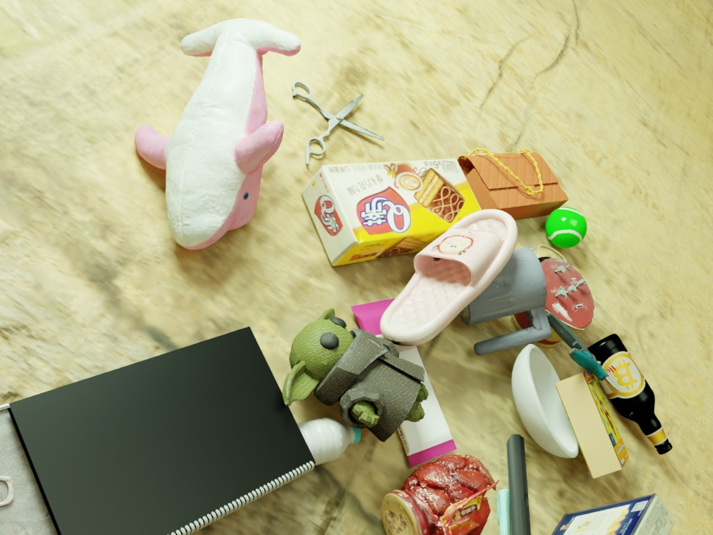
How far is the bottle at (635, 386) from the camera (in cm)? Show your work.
Edge pixels: (598, 341), (666, 453)
True size across the view ≈ 19.0 cm
Size in the image = √((666 − 598)² + (453 − 341)²) = 131 px
Focal length ≈ 680 px
Depth = focal length × true size ÷ size in the image = 680 × 19.0 ÷ 131 = 98.6 cm
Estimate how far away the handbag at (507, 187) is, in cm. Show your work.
Edge pixels: (458, 158), (567, 200)
True size across the view ≈ 18.3 cm
Size in the image = √((567 − 458)² + (200 − 158)²) = 117 px
Depth = focal length × true size ÷ size in the image = 680 × 18.3 ÷ 117 = 106.4 cm
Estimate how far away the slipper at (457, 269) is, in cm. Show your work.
Edge pixels: (382, 336), (509, 214)
True size across the view ≈ 21.0 cm
Size in the image = √((509 − 382)² + (336 − 214)²) = 176 px
Depth = focal length × true size ÷ size in the image = 680 × 21.0 ÷ 176 = 81.1 cm
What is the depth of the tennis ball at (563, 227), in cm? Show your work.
Edge pixels: (544, 227), (587, 227)
True size across the view ≈ 6.8 cm
Size in the image = 587 − 544 = 43 px
Depth = focal length × true size ÷ size in the image = 680 × 6.8 ÷ 43 = 107.5 cm
